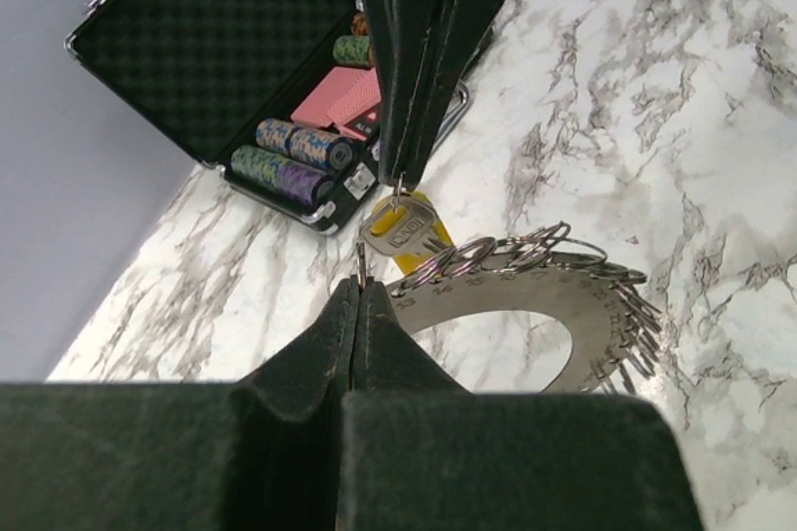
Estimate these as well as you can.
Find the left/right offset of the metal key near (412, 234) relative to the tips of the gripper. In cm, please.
1.5 centimeters right
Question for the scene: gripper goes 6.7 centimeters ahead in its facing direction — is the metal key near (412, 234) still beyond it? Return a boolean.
False
